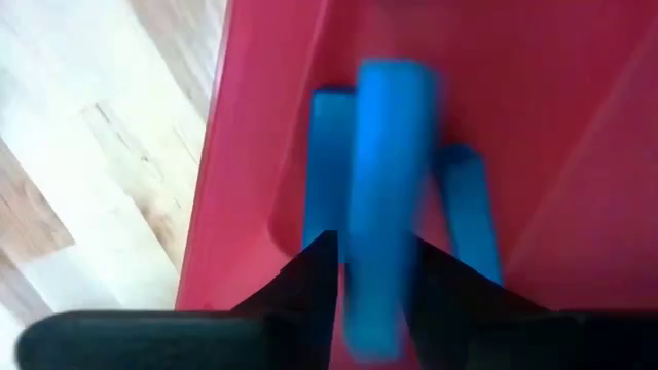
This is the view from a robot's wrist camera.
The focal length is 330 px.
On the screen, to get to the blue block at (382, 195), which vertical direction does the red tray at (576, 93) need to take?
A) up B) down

B)

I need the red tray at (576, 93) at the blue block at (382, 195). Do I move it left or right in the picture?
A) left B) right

A)

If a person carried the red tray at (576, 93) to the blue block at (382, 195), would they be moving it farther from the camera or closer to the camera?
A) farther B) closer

B)

